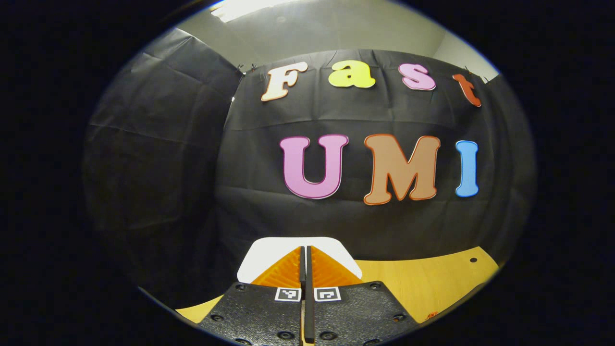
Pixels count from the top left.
Which one is more distant from the lens: the point at [239, 175] or the point at [195, 144]? Reply in plain English.
=> The point at [239, 175], it's more distant.
Which one is more distant from the lens: the point at [207, 208] or the point at [425, 209]? Reply in plain English.
=> The point at [207, 208], it's more distant.
Which one is more distant from the lens: the point at [367, 189] or the point at [304, 174]? Reply in plain English.
=> The point at [304, 174], it's more distant.
